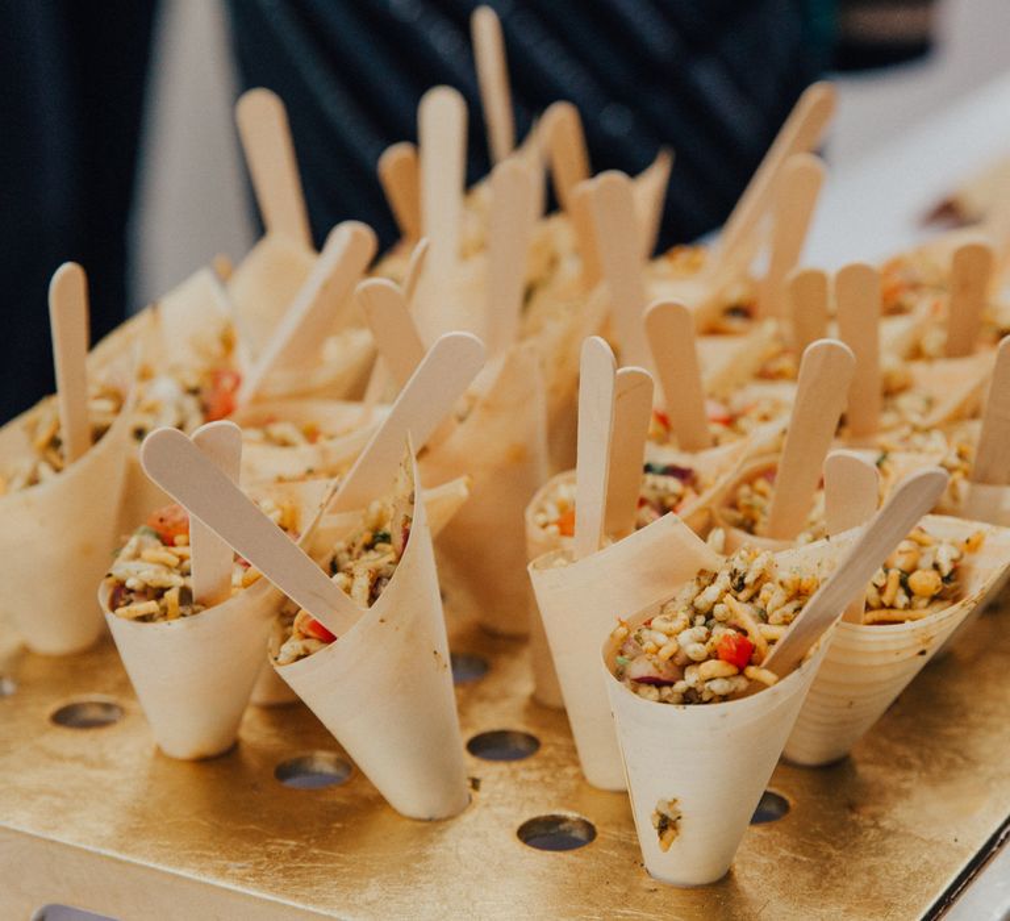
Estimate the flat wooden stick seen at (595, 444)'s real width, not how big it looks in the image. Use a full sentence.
The real-world width of the flat wooden stick seen at (595, 444) is close to 1.0 centimeters.
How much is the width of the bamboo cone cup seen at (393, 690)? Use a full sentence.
Edge to edge, the bamboo cone cup seen at (393, 690) spans 4.7 centimeters.
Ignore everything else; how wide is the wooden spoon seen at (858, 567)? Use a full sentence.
The wooden spoon seen at (858, 567) has a width of 0.9 centimeters.
